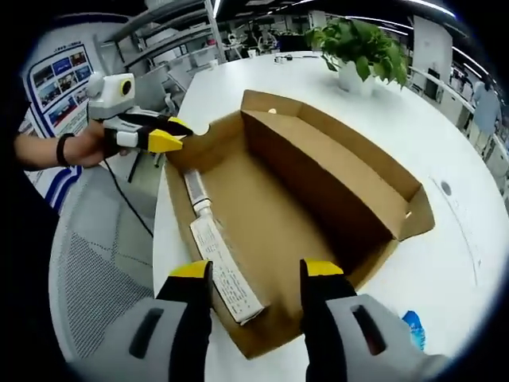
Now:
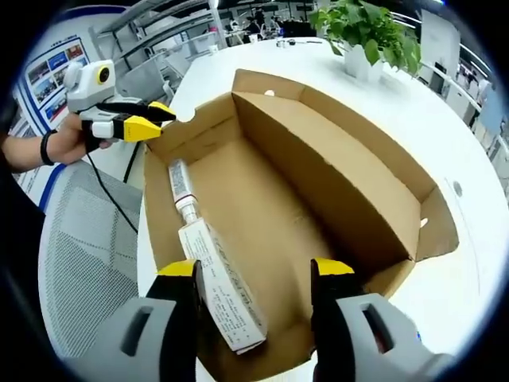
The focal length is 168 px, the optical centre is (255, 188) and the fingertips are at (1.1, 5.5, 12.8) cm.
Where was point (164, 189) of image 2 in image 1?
[182, 194]
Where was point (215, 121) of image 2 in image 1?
[225, 135]
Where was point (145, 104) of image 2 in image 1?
[164, 118]
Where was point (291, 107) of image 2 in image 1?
[291, 122]
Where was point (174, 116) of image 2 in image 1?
[191, 131]
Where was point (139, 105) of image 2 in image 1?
[159, 119]
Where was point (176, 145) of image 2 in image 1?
[191, 155]
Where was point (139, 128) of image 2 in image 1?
[163, 141]
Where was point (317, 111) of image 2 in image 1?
[314, 126]
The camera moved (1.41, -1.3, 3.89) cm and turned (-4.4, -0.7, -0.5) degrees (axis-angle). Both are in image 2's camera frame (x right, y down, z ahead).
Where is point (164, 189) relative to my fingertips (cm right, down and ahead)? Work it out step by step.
Match in image 1: (182, 194)
Lens distortion: too large to triangulate
Estimated depth ~ 19.8 cm
Right of the camera ~ -12.0 cm
Down from the camera ~ 0.2 cm
From the fingertips = (right, down, depth) - fingertips = (-12.0, 0.2, 19.8) - (1.1, 5.5, 12.8) = (-13.1, -5.3, 7.0) cm
Between the fingers? no
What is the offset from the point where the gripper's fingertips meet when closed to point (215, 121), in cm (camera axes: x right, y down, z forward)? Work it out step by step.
Match in image 1: (225, 135)
Lens distortion: too large to triangulate
Estimated depth ~ 24.0 cm
Right of the camera ~ -6.2 cm
Down from the camera ~ -10.3 cm
From the fingertips = (right, down, depth) - fingertips = (-6.2, -10.3, 24.0) - (1.1, 5.5, 12.8) = (-7.3, -15.8, 11.2) cm
Between the fingers? no
